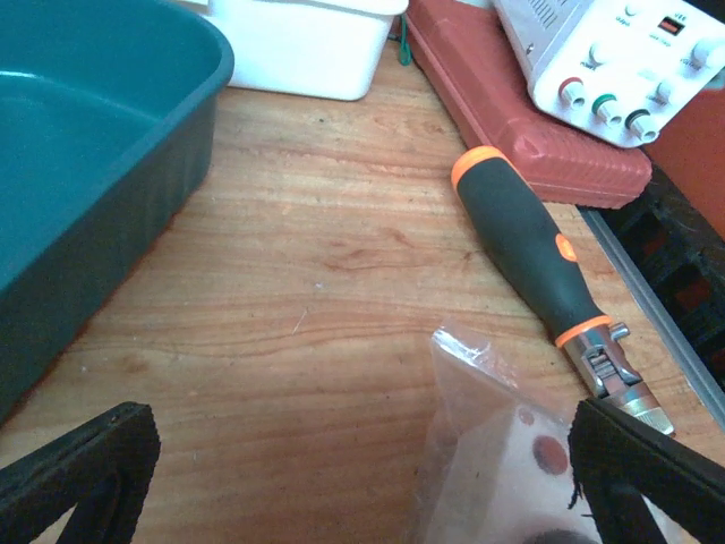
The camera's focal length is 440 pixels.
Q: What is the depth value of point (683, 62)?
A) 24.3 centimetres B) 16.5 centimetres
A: A
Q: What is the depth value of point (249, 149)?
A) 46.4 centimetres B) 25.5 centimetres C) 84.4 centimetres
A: B
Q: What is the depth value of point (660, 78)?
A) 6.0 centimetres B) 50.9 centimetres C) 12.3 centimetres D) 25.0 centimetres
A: D
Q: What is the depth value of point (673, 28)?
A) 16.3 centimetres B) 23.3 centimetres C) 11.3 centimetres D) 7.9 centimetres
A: B
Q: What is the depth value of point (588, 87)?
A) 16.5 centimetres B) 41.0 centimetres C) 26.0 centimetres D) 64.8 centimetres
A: C
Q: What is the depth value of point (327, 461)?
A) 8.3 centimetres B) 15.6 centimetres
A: B
